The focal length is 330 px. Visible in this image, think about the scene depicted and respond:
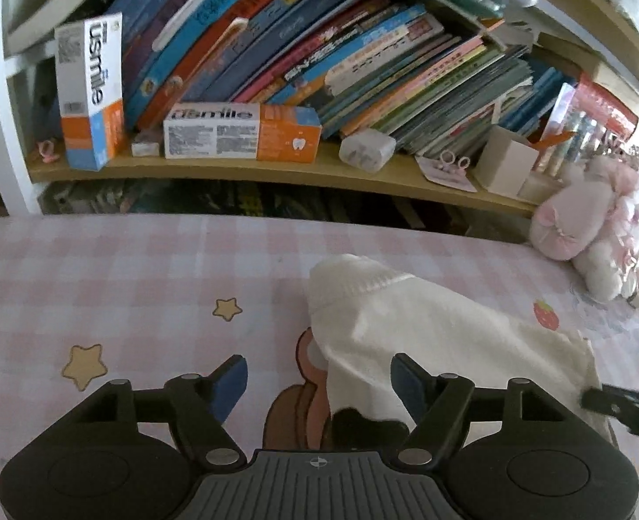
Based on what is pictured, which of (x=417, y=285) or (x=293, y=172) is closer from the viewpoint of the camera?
(x=417, y=285)

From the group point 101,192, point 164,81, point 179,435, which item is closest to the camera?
point 179,435

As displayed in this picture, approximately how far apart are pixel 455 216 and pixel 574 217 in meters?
0.172

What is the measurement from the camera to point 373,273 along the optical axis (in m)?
0.191

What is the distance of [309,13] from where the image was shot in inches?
9.68

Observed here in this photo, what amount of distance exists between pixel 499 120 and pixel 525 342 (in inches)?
10.75

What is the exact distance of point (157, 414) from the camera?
0.080 m

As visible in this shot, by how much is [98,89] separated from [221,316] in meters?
0.223

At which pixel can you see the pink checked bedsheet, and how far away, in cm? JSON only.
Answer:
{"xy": [121, 277], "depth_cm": 22.0}

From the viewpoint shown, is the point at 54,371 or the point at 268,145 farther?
the point at 268,145

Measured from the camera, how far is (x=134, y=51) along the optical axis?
23.8cm

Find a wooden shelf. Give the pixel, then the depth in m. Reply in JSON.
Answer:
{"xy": [275, 171], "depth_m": 0.293}

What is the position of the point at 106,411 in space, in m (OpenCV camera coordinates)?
(-0.058, 0.040, 0.069)

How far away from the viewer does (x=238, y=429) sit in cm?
16.3

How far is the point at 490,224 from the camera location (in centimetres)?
39.3

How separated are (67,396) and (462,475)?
0.700 feet

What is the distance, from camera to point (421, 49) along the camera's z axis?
28.9cm

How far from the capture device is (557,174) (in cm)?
34.0

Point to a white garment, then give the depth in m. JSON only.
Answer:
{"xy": [429, 330], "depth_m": 0.191}

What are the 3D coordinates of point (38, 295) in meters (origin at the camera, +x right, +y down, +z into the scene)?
(-0.222, 0.023, 0.191)
